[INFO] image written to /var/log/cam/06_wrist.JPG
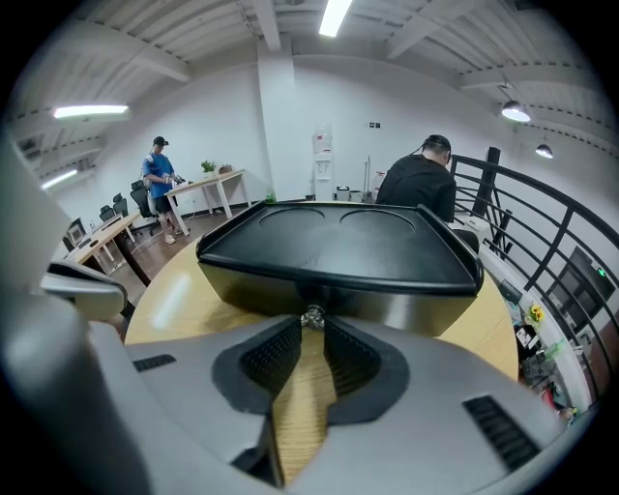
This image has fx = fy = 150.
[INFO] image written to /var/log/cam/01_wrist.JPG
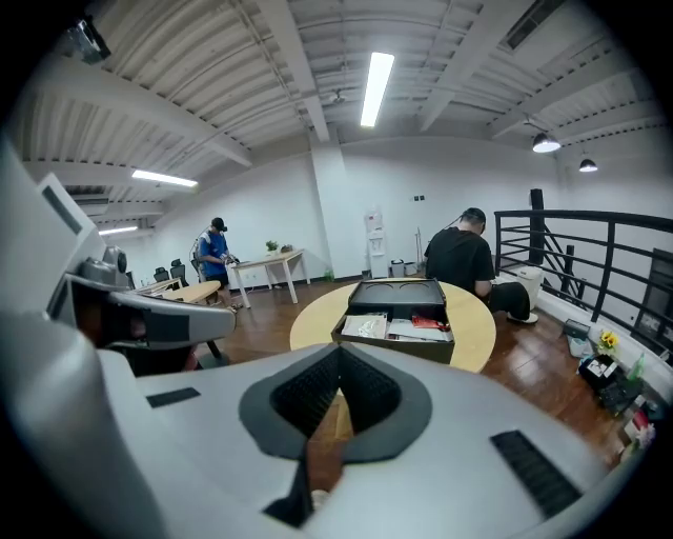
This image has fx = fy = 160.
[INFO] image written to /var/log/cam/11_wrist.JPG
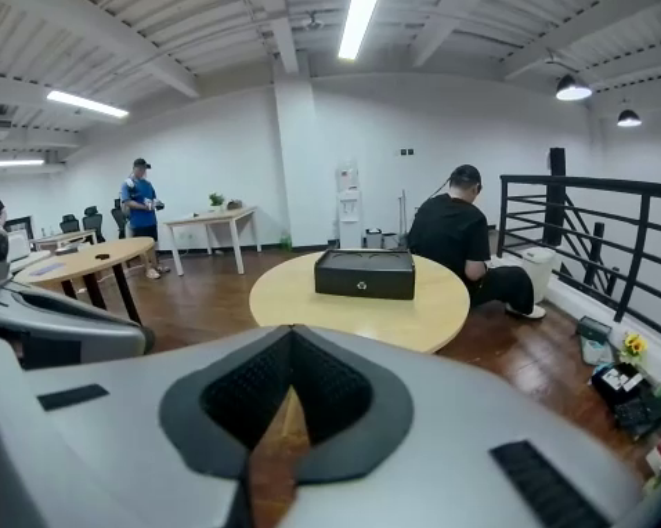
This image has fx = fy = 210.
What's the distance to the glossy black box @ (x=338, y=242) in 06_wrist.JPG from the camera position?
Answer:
The glossy black box @ (x=338, y=242) in 06_wrist.JPG sits about 11.8 centimetres away.
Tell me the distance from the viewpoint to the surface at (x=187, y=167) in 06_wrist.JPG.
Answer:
It's 217.9 centimetres away.
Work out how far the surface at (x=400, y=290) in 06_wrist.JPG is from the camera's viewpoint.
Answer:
Estimated at 8.6 centimetres.
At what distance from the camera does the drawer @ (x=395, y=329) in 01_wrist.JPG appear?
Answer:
Approximately 33.5 centimetres.
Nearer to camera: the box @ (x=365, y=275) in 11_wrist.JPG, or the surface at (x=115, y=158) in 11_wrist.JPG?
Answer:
The closer one is the box @ (x=365, y=275) in 11_wrist.JPG.
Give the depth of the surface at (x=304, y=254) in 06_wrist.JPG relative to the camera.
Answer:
Its depth is about 11.0 centimetres.
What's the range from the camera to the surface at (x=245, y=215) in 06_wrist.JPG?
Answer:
Roughly 15.4 centimetres from the viewpoint.
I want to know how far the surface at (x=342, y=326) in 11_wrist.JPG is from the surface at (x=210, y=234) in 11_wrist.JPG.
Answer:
approx 341.9 centimetres
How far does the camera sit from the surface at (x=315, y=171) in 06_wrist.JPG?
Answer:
The depth is 225.0 centimetres.
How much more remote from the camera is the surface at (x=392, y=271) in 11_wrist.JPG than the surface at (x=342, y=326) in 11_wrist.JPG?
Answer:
Roughly 6.9 centimetres.
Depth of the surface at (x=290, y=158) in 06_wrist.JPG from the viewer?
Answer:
Roughly 222.4 centimetres from the viewpoint.
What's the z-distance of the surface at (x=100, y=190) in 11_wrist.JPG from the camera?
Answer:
Approximately 256.0 centimetres.
